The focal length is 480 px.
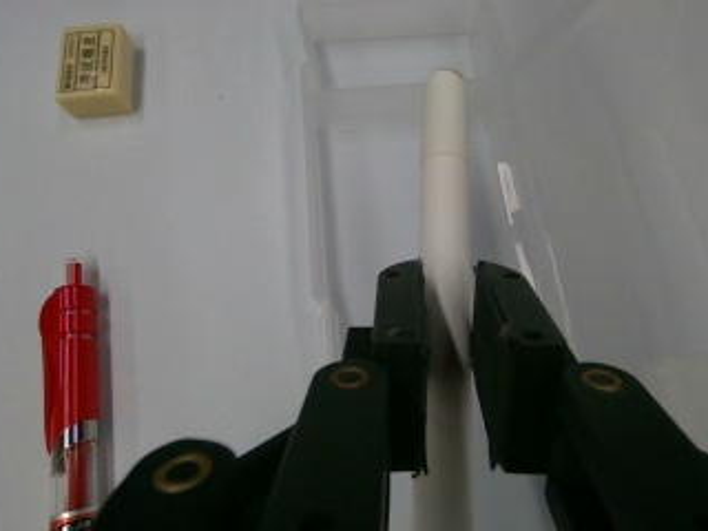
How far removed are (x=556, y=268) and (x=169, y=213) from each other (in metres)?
0.14

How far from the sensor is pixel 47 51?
20.7 cm

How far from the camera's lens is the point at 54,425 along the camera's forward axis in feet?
0.49

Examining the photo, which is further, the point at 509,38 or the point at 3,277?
the point at 509,38

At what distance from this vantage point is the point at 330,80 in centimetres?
19.5

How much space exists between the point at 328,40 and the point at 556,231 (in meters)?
0.12

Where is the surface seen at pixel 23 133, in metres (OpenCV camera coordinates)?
(-0.125, -0.050, 0.194)

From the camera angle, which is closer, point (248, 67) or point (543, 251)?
point (543, 251)

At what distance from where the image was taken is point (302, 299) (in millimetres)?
166

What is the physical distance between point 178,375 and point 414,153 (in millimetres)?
113

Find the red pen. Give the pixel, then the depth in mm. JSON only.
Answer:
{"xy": [71, 375], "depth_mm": 153}

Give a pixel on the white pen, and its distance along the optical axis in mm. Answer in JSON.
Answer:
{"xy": [443, 189], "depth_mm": 97}

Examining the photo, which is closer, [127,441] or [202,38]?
[127,441]

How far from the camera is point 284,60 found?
199mm

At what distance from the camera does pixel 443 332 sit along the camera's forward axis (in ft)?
0.30

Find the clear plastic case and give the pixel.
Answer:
(640,200)

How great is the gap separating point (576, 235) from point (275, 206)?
110mm

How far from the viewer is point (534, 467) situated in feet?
0.23

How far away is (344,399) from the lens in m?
0.06

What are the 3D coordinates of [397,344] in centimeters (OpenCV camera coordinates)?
(0.6, 1.1, 7.0)
